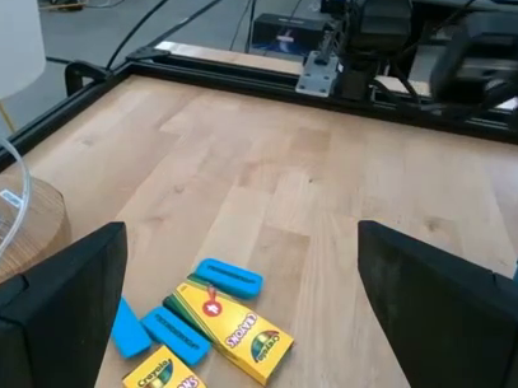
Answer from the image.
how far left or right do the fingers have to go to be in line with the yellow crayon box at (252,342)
I'd say 27 mm right.

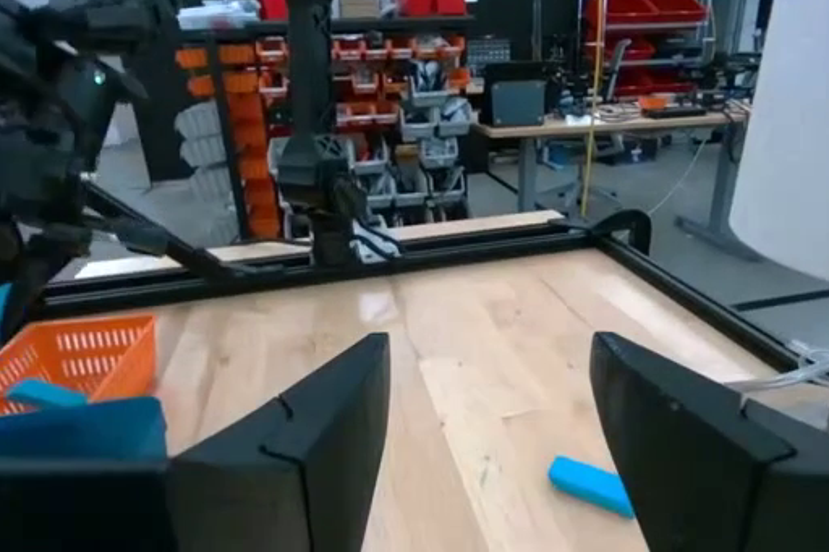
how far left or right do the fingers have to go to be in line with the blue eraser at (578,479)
I'd say 80 mm right.

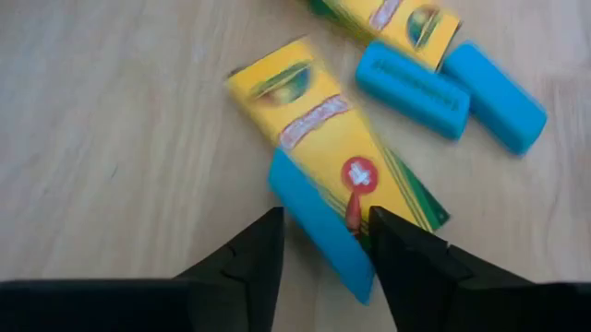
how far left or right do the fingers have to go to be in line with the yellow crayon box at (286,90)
I'd say 14 mm left.

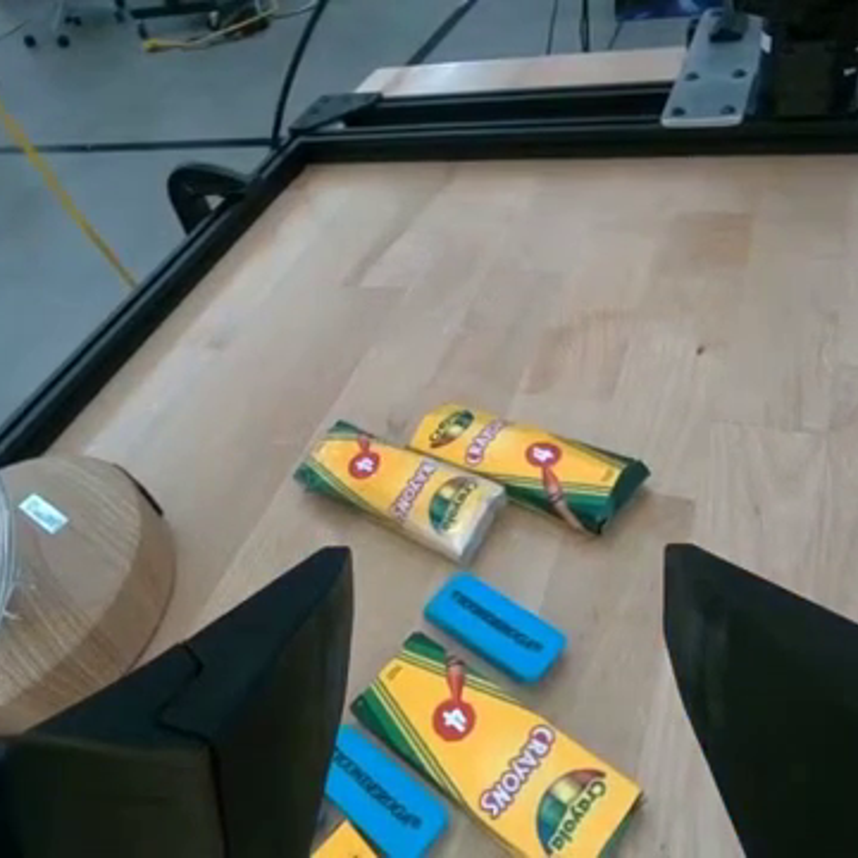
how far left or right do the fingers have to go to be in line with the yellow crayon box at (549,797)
I'd say 26 mm right.

